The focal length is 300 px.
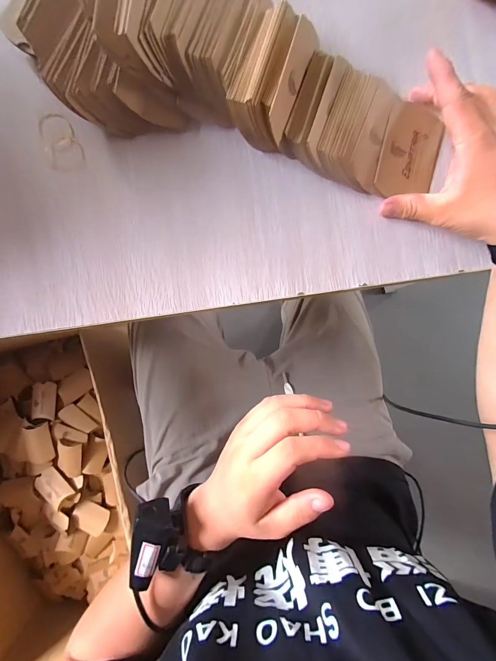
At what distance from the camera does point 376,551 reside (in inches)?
11.99

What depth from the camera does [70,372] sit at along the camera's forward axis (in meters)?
0.726

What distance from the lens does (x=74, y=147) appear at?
0.952ft

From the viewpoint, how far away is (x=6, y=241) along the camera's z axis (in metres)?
0.283

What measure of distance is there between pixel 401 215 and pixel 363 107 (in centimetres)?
10.3

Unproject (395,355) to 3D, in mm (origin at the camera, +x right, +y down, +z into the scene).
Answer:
(456, 77, 937)

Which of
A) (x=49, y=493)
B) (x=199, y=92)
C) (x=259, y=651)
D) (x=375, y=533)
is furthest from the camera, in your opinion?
(x=49, y=493)

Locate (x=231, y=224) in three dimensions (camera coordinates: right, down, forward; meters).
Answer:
(-0.016, -0.102, 0.294)

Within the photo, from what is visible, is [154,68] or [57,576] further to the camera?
[57,576]

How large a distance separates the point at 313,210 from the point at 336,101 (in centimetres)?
9.0

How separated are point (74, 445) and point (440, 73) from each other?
0.846 metres

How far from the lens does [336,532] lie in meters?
0.432

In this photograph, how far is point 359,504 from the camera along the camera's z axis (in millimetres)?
434

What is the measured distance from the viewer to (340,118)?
26.9 cm

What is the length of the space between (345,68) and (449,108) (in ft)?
0.309

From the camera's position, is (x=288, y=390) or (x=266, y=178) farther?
(x=288, y=390)

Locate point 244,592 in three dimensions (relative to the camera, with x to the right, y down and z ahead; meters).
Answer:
(-0.003, 0.250, 0.290)

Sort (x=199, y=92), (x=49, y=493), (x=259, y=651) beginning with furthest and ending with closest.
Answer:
(x=49, y=493), (x=199, y=92), (x=259, y=651)

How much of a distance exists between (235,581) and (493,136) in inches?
18.61

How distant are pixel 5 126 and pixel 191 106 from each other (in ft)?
0.587

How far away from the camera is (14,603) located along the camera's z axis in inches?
25.97

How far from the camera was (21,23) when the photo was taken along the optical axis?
0.263m

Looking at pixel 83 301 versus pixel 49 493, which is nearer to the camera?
pixel 83 301
